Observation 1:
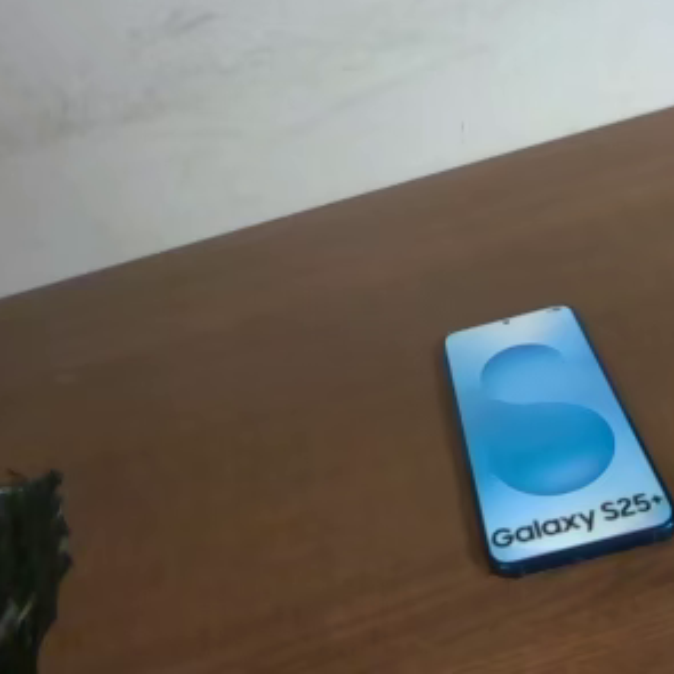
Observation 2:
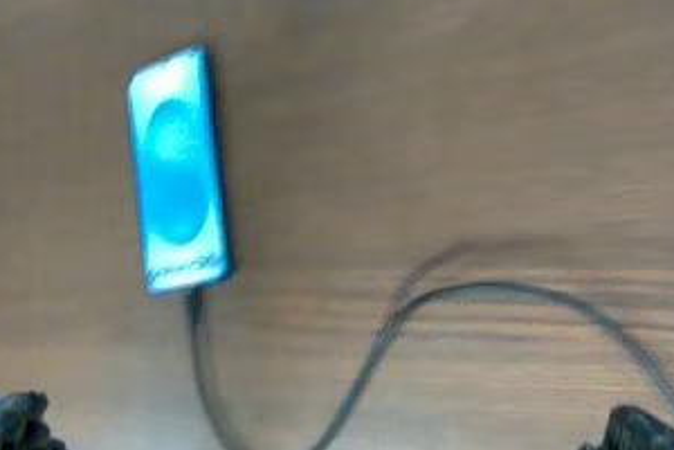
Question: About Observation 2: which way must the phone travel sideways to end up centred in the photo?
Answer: right

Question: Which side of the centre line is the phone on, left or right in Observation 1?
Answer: right

